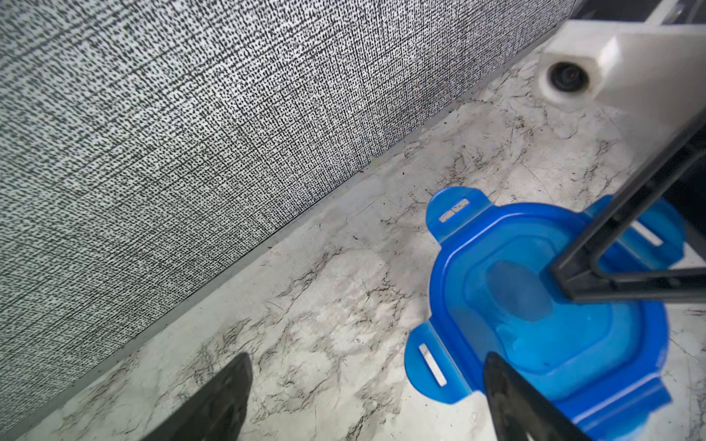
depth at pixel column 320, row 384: 25 cm
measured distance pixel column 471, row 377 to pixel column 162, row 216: 32 cm
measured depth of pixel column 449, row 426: 22 cm
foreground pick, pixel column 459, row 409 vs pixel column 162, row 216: pixel column 459, row 409
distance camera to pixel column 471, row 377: 11 cm
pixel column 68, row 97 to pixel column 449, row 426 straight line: 39 cm
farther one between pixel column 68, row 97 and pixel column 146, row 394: pixel column 146, row 394
